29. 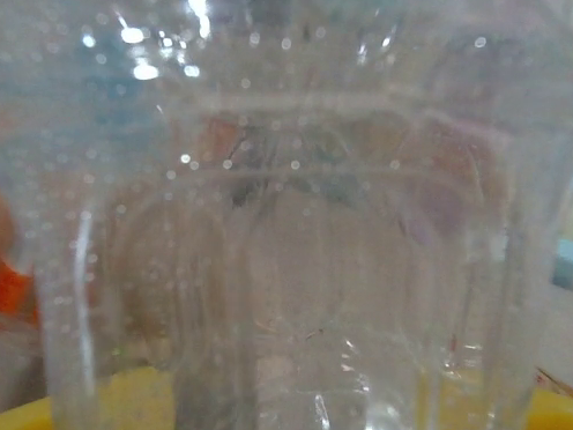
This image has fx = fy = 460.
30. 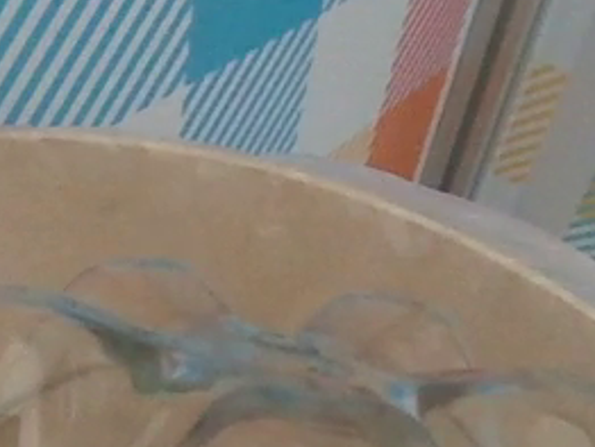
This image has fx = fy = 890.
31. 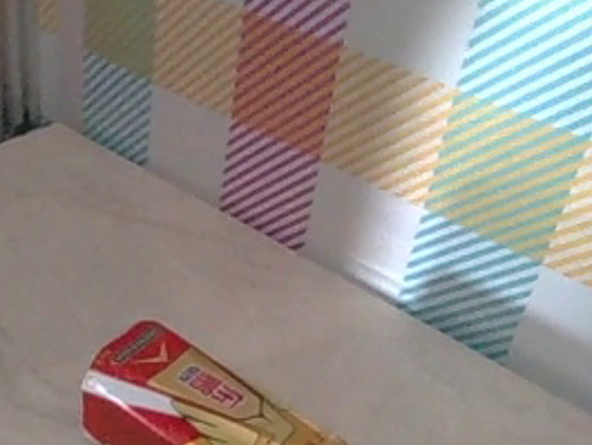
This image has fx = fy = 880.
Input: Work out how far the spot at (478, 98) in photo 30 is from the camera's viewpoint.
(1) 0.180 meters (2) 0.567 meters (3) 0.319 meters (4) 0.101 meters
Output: (2)
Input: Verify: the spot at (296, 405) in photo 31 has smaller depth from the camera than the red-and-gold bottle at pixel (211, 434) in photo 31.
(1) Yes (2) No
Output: (2)
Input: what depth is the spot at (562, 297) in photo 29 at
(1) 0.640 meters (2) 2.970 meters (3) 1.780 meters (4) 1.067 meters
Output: (1)
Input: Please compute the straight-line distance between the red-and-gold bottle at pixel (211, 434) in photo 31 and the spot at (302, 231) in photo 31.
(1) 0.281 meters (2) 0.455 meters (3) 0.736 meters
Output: (1)
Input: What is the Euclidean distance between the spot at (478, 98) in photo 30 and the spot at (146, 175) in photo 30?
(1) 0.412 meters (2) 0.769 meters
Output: (1)
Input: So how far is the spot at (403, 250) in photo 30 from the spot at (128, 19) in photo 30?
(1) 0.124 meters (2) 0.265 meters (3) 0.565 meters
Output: (1)
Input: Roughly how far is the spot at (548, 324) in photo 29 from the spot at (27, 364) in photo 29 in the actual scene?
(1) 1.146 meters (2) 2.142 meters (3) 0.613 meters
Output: (3)
